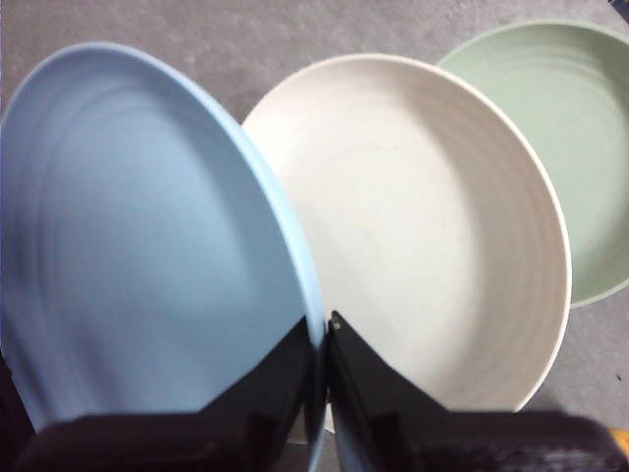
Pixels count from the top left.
(1) Give me the depth of the surface at (11, 44).
A) 34 cm B) 52 cm
Solution: A
(2) What distance separates the surface at (331, 321) from the camera?
A) 26 cm B) 12 cm
Solution: B
(3) The surface at (472, 162) or the surface at (319, 318), farther from camera?
A) the surface at (472, 162) B) the surface at (319, 318)
Solution: A
(4) Please tell me whether the surface at (67, 396) or the surface at (591, 309) is farther from the camera.
A) the surface at (591, 309) B) the surface at (67, 396)
Solution: A
(5) What's the depth to the surface at (43, 80)?
A) 33 cm B) 9 cm C) 17 cm
Solution: C
(6) what is distance between the surface at (472, 162) and the surface at (11, 44)
A) 138 cm B) 70 cm C) 35 cm
Solution: C
